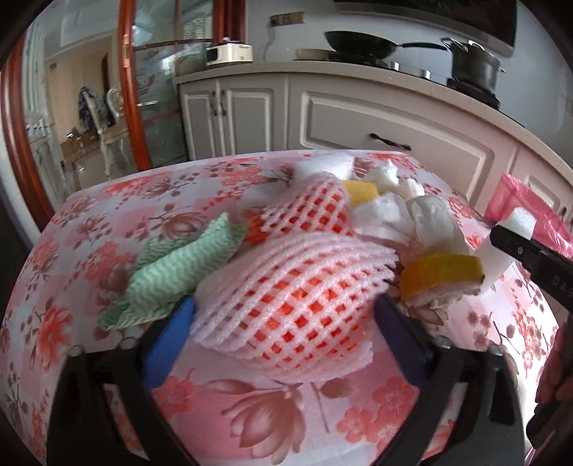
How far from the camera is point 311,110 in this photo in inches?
25.00

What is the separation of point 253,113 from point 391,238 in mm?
823

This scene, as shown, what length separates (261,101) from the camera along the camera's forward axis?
72.1 cm

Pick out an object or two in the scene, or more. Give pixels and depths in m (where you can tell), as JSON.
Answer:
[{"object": "pink foam fruit net", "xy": [294, 298]}, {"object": "green wavy cloth", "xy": [179, 269], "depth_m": 0.142}]

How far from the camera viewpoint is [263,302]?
3.86 inches

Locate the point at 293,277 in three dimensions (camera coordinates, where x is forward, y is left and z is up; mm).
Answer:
(102, -4, -19)

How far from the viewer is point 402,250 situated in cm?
14.9

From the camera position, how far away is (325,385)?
11.8 cm

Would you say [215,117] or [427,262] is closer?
[427,262]

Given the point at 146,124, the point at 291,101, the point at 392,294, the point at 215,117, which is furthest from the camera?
the point at 146,124

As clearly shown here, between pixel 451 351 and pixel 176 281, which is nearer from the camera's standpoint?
pixel 451 351

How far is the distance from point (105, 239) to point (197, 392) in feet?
0.727

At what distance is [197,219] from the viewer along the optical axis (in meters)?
0.240

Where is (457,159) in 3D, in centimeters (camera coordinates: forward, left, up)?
(43.5, -46.3, 20.5)

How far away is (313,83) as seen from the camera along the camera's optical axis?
567 mm

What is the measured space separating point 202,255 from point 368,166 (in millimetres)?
329

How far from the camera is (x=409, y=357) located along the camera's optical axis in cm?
7.1

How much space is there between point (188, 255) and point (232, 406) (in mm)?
109
